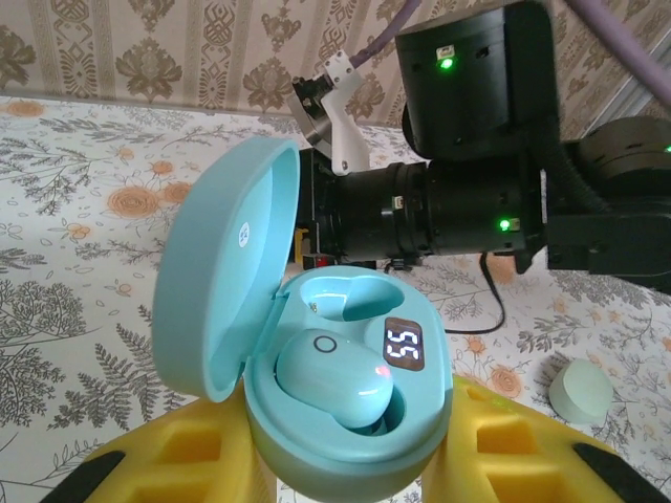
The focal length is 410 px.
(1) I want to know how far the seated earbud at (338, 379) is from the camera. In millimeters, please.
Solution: 66 mm
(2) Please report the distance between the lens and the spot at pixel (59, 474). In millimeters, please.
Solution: 211 mm
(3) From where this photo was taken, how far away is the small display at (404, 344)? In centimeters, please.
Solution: 8.4 cm
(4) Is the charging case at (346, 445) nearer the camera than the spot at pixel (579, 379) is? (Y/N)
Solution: Y
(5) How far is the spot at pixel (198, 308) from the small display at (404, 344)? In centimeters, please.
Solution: 4.6 cm
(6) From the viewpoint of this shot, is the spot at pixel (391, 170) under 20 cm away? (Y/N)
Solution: N
